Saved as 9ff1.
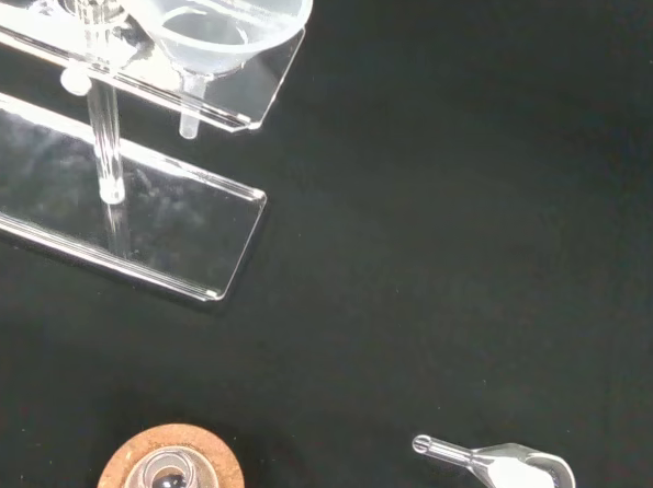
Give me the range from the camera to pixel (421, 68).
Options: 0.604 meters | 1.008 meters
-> 0.604 meters
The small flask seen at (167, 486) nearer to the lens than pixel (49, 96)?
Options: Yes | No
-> Yes
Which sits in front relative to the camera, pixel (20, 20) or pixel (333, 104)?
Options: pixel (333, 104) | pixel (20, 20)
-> pixel (20, 20)
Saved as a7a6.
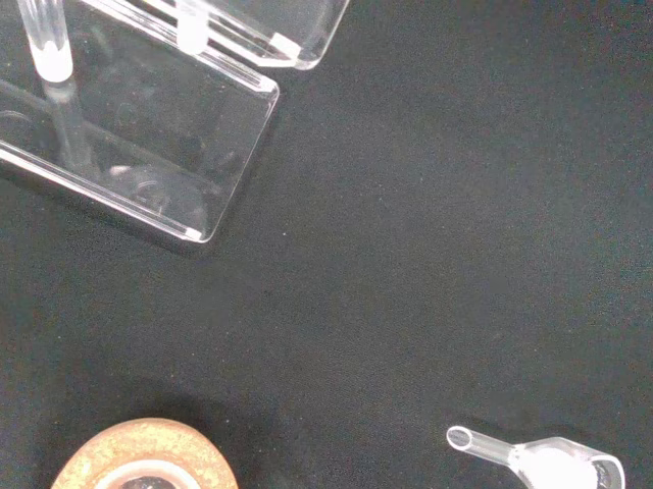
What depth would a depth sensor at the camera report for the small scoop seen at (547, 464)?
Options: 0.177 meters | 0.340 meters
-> 0.340 meters
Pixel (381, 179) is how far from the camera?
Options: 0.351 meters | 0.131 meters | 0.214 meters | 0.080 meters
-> 0.351 meters
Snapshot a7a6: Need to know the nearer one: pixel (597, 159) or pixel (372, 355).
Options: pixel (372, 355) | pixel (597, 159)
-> pixel (372, 355)
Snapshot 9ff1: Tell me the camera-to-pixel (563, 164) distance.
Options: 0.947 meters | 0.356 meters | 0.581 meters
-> 0.581 meters
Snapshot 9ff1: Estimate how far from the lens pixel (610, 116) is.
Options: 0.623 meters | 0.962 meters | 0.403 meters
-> 0.623 meters
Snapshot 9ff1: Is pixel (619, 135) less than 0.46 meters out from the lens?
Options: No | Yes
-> No
